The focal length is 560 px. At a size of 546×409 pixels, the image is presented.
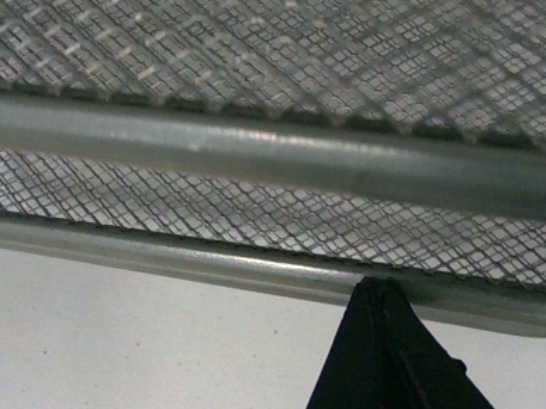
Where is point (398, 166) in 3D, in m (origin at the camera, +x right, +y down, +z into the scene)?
(0.017, -0.005, 0.077)

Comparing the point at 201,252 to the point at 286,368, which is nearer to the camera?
the point at 201,252

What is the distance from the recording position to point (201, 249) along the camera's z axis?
0.334 feet

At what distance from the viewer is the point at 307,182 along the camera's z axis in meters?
0.080

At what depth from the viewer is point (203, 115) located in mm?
80

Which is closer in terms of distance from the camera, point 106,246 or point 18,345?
point 106,246

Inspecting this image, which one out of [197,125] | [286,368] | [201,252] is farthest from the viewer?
[286,368]

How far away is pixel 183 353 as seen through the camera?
21.1 cm

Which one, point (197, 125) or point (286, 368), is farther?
point (286, 368)

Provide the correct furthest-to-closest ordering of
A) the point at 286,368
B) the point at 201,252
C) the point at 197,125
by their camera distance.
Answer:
1. the point at 286,368
2. the point at 201,252
3. the point at 197,125

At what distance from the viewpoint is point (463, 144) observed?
7.5cm

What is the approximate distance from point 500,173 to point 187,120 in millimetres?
44

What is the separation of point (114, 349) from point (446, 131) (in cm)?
17.6

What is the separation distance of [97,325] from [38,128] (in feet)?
0.492

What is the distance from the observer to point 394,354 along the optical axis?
3.10 inches

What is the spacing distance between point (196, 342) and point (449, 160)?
0.155 m

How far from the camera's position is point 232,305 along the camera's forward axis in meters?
0.208

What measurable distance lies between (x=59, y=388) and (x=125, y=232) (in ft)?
0.464

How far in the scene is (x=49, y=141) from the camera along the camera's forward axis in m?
0.086

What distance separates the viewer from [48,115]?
0.279ft

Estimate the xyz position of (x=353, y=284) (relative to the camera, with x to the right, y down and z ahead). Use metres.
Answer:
(0.014, 0.014, 0.097)

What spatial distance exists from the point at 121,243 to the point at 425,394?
0.198ft

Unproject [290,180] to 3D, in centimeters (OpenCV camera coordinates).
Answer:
(0.3, -0.3, 8.0)
